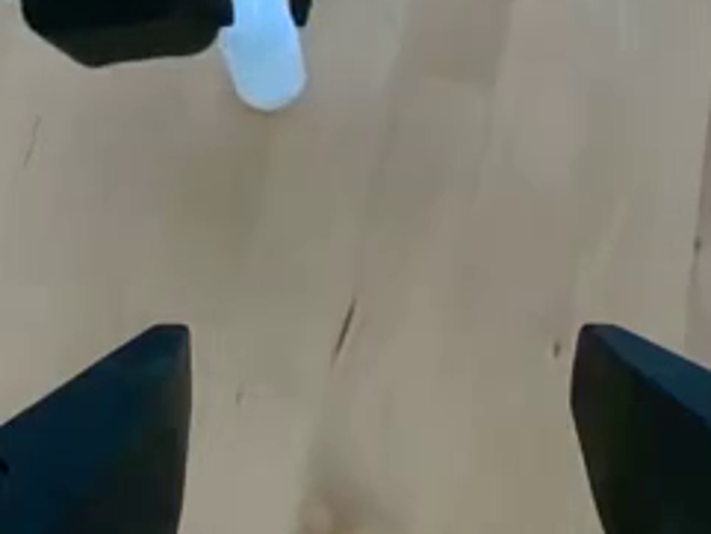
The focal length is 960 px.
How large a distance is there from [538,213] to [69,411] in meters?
0.360

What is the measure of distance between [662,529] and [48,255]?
380 millimetres

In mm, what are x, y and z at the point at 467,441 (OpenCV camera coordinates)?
(45, 71, 398)

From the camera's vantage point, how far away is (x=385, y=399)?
1.324 feet

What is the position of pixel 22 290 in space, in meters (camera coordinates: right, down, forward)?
(-0.151, 0.011, 0.423)

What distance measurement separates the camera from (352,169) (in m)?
0.432

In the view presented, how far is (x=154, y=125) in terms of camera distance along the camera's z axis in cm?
44.2

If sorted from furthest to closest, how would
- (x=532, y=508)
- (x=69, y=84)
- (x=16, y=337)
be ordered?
(x=69, y=84) > (x=16, y=337) > (x=532, y=508)

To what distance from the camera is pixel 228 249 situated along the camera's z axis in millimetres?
424

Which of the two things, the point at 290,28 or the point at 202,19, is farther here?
the point at 290,28

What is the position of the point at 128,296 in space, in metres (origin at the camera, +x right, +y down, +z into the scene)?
(-0.101, 0.013, 0.420)

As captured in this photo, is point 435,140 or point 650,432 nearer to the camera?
point 650,432

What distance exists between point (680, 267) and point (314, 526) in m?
0.188

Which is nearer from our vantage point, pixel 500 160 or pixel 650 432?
pixel 650 432

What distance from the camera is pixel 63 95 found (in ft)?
1.469

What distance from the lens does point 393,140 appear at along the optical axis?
17.13 inches

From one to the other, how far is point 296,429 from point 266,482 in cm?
2.5

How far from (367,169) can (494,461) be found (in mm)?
137

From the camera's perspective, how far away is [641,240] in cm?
41.8

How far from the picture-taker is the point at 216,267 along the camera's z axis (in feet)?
1.385

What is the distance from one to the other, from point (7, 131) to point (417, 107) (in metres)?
0.195

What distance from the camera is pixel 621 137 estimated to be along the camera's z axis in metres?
0.431

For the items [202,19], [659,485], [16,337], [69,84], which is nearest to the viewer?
[659,485]
